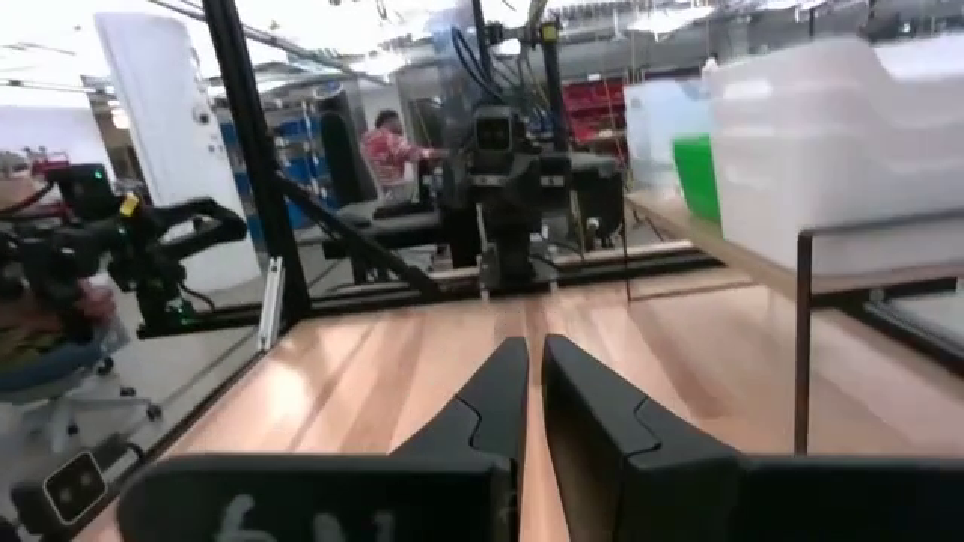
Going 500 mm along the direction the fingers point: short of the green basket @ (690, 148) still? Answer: no
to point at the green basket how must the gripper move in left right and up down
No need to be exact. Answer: 174 mm to the right; 8 mm up
